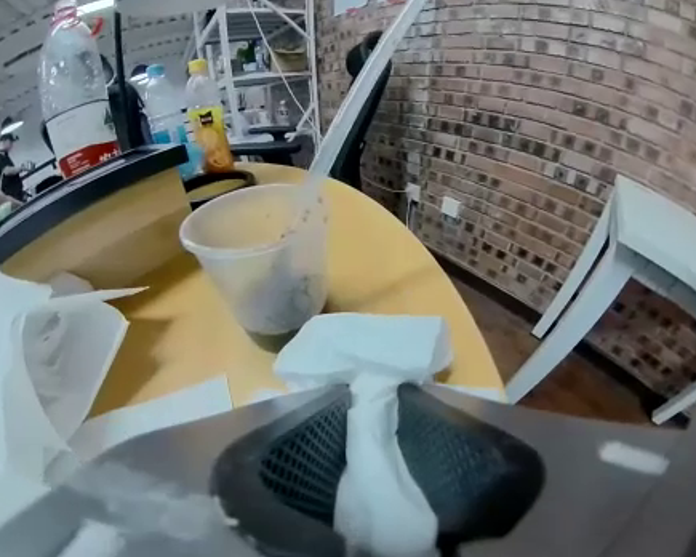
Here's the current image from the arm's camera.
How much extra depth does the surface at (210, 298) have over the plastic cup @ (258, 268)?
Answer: 0.084 m
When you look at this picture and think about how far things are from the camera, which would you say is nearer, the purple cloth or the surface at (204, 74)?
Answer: not in frame
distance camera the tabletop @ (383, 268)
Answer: 0.193 m
